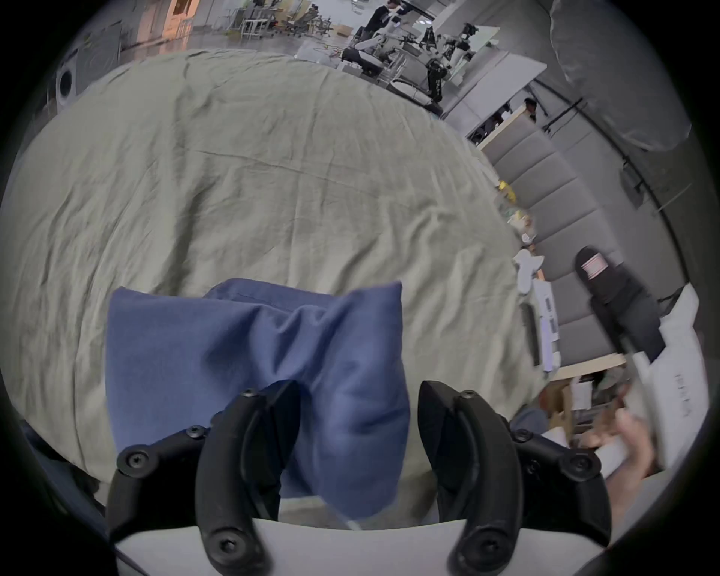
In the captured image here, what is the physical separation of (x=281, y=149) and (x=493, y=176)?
856 mm

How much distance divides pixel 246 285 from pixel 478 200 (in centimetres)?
60.0

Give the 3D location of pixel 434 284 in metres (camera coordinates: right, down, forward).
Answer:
(0.103, -0.006, 0.288)

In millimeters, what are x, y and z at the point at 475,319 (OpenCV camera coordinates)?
(186, 49, 312)

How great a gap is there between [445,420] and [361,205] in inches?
10.23

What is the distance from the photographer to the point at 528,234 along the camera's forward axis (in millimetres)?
557

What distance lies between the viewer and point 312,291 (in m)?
0.197

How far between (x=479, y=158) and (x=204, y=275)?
1.077 m

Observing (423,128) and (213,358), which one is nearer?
(213,358)

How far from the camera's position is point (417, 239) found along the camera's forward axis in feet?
0.995

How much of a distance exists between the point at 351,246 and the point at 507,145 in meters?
1.104

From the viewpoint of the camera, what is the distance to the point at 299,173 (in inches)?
9.45

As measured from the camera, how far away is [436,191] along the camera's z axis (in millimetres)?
396

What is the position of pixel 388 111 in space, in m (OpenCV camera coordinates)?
(0.085, -0.530, 0.489)

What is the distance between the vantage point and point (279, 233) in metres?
0.201

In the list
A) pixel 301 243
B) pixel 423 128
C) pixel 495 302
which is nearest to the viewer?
pixel 301 243

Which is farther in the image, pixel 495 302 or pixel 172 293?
pixel 495 302

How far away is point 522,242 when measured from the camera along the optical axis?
1.906 feet

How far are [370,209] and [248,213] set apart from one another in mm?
157

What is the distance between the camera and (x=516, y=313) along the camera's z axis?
40.9 centimetres

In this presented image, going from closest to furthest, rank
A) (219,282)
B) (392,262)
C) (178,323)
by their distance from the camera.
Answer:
1. (178,323)
2. (219,282)
3. (392,262)

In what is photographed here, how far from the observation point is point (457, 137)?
29.36 inches

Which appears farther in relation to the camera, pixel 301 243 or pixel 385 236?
pixel 385 236
